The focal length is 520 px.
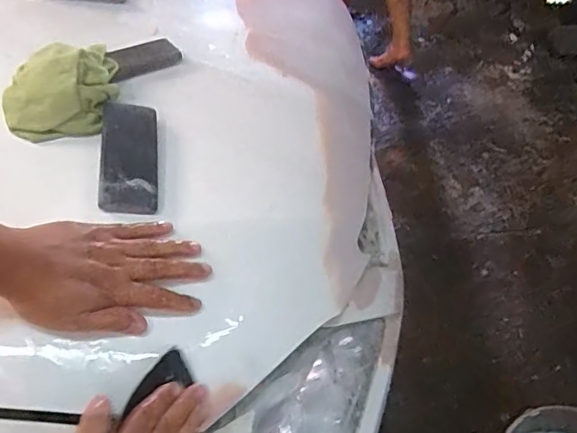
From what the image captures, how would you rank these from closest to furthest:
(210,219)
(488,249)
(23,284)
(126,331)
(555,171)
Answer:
(23,284) → (126,331) → (210,219) → (488,249) → (555,171)

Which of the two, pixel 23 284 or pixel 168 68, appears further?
pixel 168 68

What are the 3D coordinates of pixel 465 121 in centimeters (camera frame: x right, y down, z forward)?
(82.6, -44.6, 244.8)

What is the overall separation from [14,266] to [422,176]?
1.994 m

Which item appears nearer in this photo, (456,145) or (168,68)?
(168,68)

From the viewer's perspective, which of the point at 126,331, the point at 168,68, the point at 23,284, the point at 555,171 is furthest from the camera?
the point at 555,171

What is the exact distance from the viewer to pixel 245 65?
762 millimetres

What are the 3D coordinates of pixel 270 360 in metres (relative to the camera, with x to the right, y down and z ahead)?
(-0.019, 0.153, 0.554)

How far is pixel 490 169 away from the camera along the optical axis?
222.3cm

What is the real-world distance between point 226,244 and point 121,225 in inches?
4.47

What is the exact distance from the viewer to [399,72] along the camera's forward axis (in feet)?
9.061

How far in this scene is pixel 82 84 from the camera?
0.570m

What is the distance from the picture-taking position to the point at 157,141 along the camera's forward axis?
0.579 m

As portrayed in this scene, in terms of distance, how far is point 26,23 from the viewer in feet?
2.222

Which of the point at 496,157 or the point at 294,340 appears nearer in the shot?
the point at 294,340

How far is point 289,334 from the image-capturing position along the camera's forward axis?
0.580m

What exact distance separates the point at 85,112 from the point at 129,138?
57 millimetres

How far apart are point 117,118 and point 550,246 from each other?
70.18 inches

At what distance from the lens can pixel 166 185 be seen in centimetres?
55.4

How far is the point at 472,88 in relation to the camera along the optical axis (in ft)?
8.690

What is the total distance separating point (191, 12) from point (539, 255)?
62.18 inches

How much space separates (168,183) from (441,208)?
1.691 m

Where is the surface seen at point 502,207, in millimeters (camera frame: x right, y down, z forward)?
(843, -35, 2059)
